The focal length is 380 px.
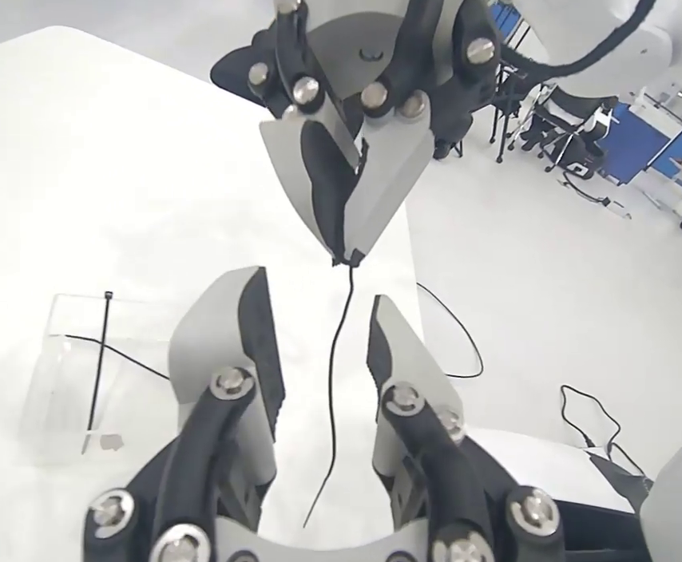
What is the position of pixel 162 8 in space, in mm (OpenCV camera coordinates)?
(-1204, -1844, 2528)

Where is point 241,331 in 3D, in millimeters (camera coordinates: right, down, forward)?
(-25, 13, 95)

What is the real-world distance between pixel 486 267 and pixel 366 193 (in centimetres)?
196.4

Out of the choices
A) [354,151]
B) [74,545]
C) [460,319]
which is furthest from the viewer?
[460,319]

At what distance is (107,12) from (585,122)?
3650mm

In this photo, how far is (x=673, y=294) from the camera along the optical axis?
271.6cm

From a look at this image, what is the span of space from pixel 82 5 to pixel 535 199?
3177mm

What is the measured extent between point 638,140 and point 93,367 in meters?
5.028

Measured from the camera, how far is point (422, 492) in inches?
2.74

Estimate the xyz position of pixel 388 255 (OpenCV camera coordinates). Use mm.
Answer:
(60, -31, 486)

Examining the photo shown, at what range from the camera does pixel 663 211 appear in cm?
421.1

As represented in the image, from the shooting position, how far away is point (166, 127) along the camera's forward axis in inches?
19.11

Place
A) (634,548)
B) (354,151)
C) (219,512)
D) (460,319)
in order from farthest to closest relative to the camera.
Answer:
(460,319) → (634,548) → (354,151) → (219,512)

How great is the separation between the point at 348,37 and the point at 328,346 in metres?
0.260

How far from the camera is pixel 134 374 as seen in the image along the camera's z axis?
0.253 meters

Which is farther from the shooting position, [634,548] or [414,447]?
[634,548]

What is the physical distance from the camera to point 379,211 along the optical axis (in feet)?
0.396

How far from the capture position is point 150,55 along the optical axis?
199.4cm

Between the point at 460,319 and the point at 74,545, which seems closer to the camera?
the point at 74,545

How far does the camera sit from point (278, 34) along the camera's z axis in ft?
0.402

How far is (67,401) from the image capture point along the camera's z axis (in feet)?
0.728

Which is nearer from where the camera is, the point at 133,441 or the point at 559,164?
the point at 133,441

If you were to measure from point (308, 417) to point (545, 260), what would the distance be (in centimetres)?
231.4
